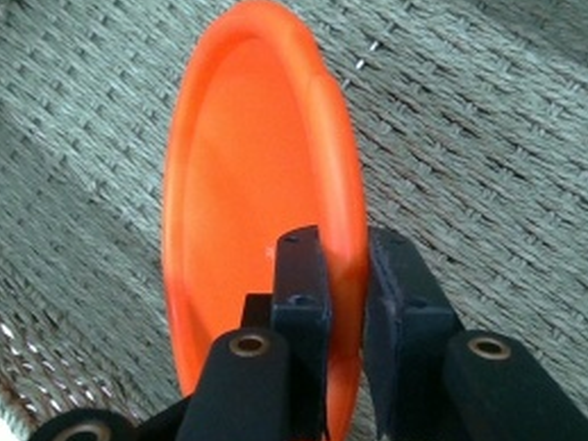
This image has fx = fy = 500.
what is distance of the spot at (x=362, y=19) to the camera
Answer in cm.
22.1 cm
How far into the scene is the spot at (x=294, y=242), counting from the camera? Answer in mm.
98 mm
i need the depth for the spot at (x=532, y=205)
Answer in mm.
193 mm
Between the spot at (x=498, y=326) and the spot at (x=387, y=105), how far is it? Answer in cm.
10.1 cm
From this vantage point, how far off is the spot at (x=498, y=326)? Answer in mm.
189 mm
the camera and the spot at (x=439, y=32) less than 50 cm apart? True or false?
true
